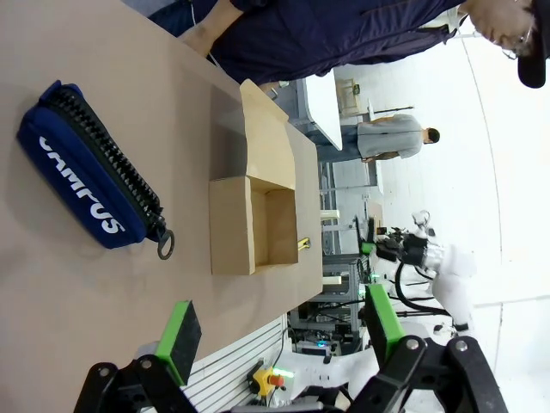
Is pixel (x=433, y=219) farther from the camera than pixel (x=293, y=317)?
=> Yes
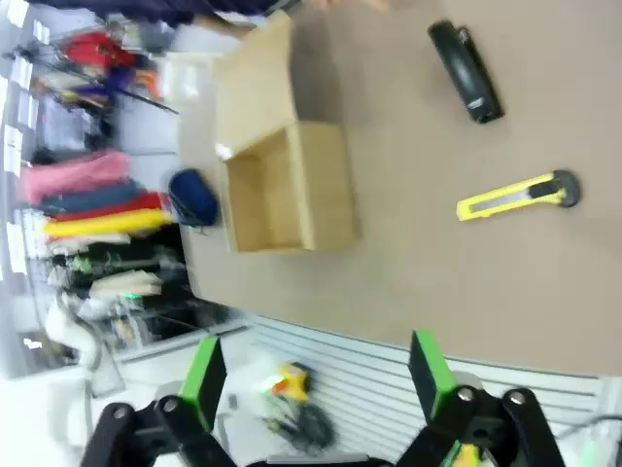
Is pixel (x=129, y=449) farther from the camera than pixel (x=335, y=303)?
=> No
